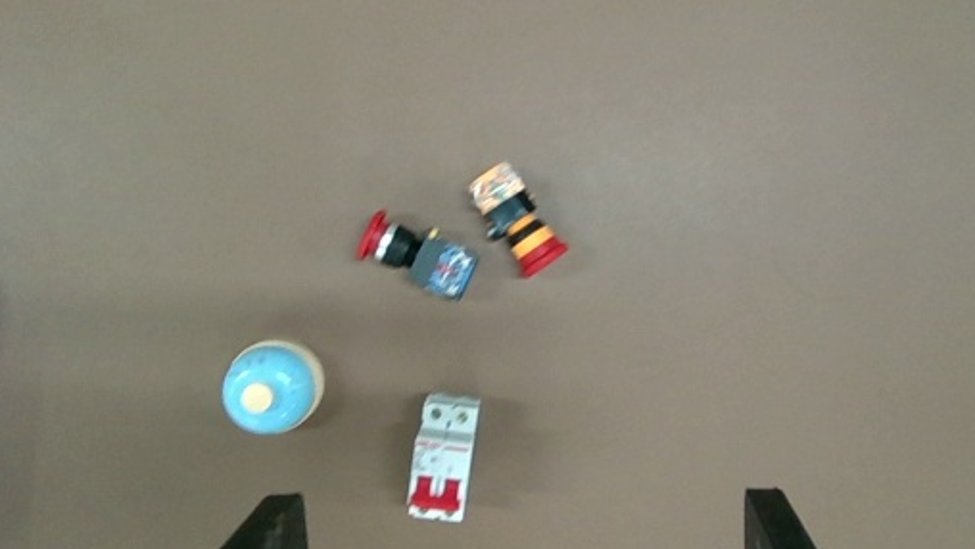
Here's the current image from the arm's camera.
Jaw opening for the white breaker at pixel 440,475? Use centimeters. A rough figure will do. 3 centimeters.
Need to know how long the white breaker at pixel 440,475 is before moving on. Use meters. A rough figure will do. 0.08 meters.
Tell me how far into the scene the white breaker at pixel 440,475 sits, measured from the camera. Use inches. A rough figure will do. 18 inches.
